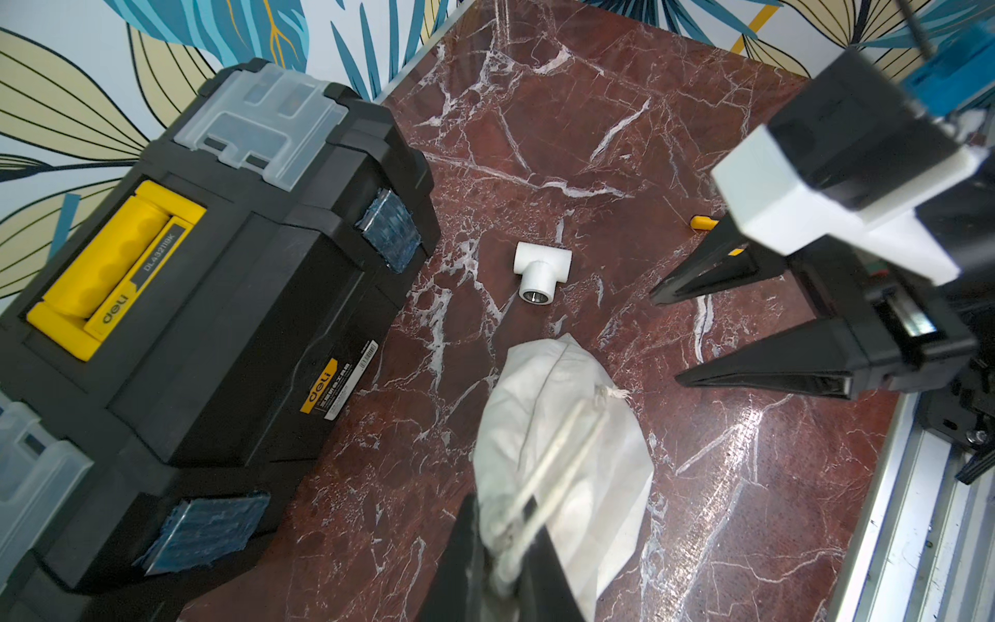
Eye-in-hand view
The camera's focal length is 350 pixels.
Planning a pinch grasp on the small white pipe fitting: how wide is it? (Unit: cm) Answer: Close to 6.0 cm.
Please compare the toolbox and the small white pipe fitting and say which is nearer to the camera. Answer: The nearer one is the toolbox.
